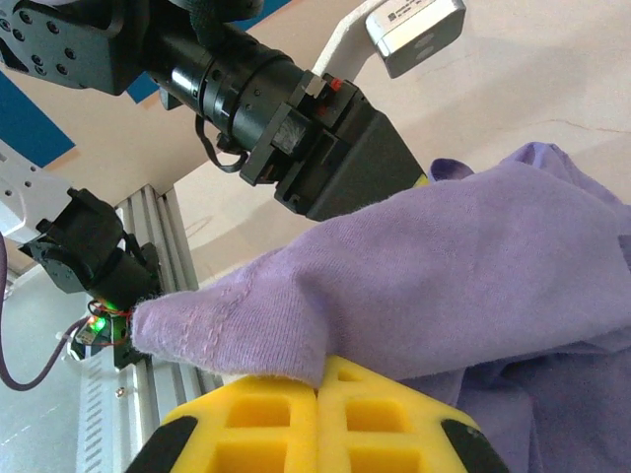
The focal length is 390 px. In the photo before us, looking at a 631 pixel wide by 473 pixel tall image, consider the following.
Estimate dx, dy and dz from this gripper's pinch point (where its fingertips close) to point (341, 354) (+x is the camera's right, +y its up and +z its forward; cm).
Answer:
(0.6, 0.5, 0.2)

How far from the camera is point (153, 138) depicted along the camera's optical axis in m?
0.69

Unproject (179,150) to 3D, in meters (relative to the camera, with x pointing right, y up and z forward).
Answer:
(-0.250, 0.162, 0.724)

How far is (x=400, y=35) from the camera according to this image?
0.18 meters

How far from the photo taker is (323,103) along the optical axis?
18.6cm

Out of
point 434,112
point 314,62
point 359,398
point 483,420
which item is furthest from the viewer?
point 314,62

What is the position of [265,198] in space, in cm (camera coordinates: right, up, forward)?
(-6.4, 5.1, 51.8)

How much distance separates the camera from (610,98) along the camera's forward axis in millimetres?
372

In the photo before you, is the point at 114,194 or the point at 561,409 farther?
the point at 114,194

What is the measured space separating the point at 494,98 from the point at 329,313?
0.45 metres

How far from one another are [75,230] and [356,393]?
399mm

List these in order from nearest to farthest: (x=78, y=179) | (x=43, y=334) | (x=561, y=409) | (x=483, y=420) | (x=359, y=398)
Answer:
(x=359, y=398) < (x=483, y=420) < (x=561, y=409) < (x=43, y=334) < (x=78, y=179)

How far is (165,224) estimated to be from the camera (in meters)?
0.60

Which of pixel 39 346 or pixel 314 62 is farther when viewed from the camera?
pixel 314 62

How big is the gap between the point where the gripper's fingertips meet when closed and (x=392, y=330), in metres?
0.02

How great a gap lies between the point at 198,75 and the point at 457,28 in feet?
0.45

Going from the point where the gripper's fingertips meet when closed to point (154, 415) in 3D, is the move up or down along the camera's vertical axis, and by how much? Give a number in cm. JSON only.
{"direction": "down", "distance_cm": 13.2}

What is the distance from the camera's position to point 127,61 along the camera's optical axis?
8.32 inches

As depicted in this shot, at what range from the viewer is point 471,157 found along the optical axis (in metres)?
0.40

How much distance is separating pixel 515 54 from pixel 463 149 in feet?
0.61

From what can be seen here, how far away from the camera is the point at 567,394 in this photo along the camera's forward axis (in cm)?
20.3

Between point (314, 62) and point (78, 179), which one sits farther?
point (314, 62)

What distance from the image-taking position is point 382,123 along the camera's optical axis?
0.17 meters

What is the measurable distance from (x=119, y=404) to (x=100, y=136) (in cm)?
46.5

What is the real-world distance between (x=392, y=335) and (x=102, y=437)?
1.239 feet

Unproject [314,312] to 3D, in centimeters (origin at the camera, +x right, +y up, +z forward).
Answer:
(0.0, -1.6, 8.2)

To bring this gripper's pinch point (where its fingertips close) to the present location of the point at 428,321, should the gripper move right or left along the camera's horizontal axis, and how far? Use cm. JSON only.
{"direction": "right", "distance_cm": 3.1}
